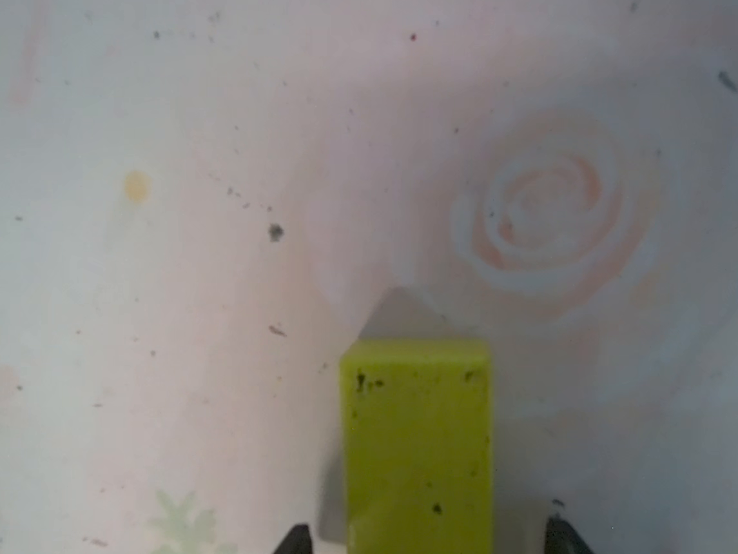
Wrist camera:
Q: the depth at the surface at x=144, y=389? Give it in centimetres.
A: 10.7 cm
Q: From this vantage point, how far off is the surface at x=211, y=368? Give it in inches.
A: 4.1 in
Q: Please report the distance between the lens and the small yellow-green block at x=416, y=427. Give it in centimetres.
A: 8.1 cm
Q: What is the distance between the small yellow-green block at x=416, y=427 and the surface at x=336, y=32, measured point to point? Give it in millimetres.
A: 74 mm
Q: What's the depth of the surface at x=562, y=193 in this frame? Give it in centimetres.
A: 8.4 cm
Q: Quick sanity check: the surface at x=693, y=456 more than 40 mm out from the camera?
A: Yes
